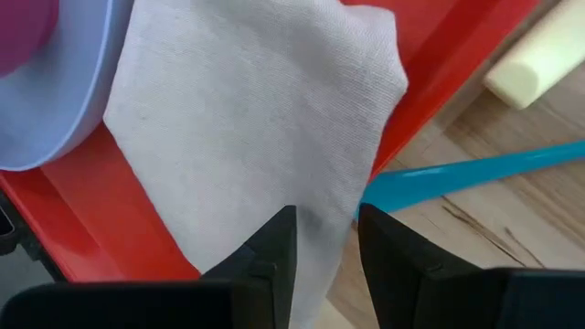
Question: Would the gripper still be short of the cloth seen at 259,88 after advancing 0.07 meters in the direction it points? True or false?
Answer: False.

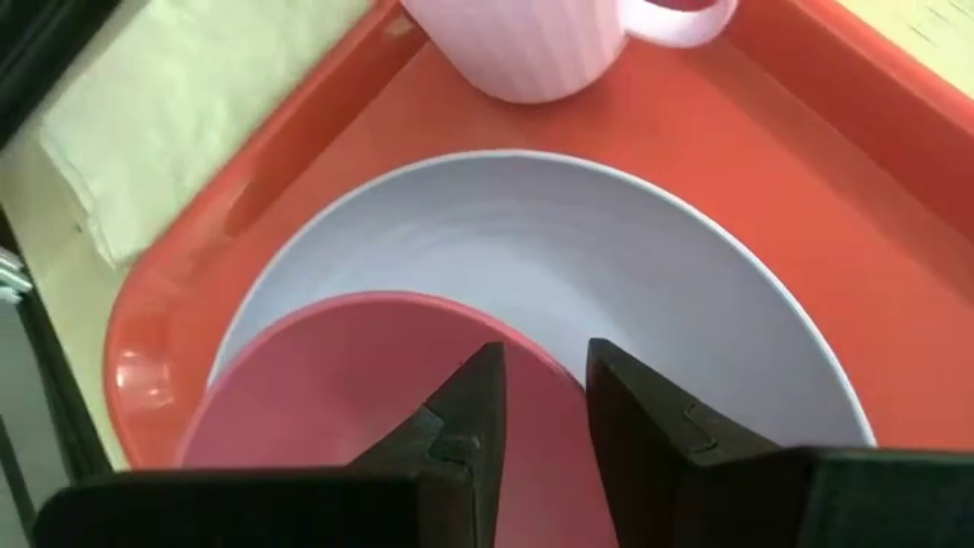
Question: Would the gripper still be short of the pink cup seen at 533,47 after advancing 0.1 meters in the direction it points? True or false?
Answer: False.

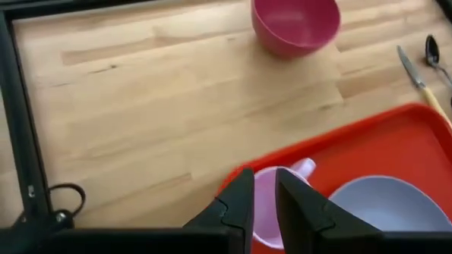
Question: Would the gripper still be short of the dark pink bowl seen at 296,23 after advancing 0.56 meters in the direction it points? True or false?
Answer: False.

